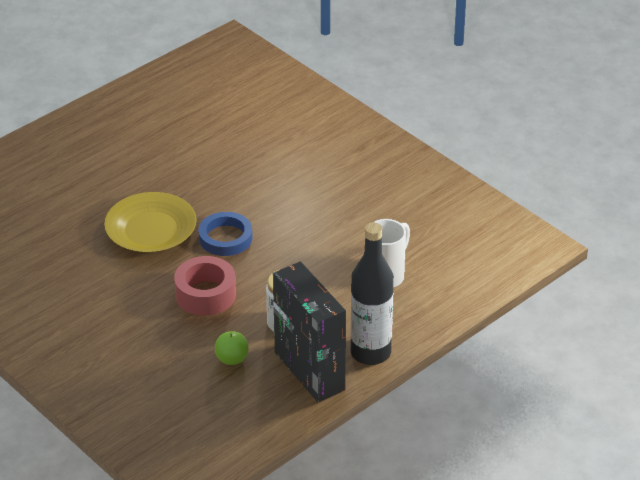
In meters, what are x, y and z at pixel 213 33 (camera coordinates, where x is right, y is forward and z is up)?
(-0.241, 4.206, 0.468)

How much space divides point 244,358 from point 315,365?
171 mm

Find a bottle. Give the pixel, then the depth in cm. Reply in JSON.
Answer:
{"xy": [371, 302], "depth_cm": 330.9}

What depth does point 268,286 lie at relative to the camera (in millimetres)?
3418

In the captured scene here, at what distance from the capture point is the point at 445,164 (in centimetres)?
385.2

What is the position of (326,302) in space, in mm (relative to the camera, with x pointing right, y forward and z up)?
(11, 3246, -109)

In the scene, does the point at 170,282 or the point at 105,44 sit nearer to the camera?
the point at 170,282

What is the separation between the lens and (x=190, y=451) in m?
3.254

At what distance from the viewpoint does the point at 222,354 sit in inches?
133.11

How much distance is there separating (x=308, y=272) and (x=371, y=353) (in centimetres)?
20.8

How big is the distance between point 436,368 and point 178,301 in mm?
942

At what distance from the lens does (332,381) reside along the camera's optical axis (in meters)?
3.327

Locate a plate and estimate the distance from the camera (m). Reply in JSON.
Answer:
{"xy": [150, 221], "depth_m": 3.711}

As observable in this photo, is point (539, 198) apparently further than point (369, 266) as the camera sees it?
Yes

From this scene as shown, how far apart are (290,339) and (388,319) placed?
181 mm

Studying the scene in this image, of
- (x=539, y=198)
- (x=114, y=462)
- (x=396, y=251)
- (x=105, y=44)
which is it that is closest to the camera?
(x=114, y=462)

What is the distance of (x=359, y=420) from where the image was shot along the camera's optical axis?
13.641 feet

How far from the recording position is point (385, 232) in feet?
11.703

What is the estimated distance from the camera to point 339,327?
3.249 meters
